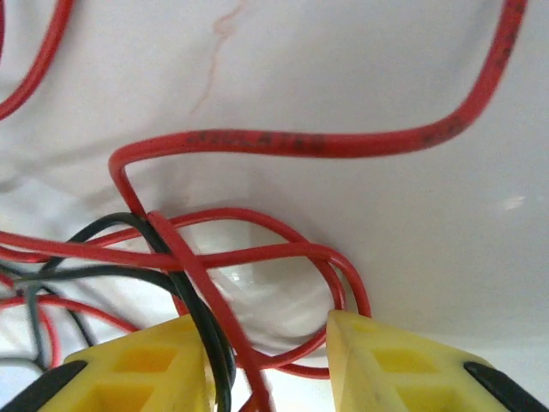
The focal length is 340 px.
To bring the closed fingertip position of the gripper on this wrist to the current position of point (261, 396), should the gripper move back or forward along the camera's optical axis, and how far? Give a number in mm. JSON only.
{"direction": "back", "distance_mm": 29}

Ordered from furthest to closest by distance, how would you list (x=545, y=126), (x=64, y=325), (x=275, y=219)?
(x=64, y=325) > (x=275, y=219) > (x=545, y=126)

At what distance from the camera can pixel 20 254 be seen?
4.35 inches

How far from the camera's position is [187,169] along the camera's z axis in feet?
0.293

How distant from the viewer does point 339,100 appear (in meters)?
0.072

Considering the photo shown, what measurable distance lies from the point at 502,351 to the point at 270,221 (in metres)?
0.068

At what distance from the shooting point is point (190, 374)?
6.2 centimetres

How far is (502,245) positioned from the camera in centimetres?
7.5

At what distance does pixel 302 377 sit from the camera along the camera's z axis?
107 millimetres

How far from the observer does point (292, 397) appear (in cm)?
11.7

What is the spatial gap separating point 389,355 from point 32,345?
0.158 meters

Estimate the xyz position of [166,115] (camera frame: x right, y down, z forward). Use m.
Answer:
(-0.027, -0.023, 0.084)

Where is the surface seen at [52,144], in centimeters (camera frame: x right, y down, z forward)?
(-6.5, -1.8, 9.9)

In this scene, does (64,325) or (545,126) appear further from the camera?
(64,325)

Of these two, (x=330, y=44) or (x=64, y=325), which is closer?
(x=330, y=44)

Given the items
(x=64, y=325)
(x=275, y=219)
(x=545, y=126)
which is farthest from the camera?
(x=64, y=325)

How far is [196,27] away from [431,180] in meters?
0.061

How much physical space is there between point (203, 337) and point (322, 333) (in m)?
0.039

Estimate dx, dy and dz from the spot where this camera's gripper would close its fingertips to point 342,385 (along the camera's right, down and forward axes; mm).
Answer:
(15, 9, -15)

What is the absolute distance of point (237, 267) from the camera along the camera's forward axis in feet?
0.320

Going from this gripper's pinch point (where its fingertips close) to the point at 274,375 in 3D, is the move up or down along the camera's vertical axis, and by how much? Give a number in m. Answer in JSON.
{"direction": "down", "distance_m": 0.024}

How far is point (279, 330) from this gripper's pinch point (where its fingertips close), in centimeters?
1.1

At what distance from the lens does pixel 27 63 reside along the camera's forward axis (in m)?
0.089

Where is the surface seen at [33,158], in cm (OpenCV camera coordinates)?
(-7.4, -1.5, 10.3)

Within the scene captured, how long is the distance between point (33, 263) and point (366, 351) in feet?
0.359
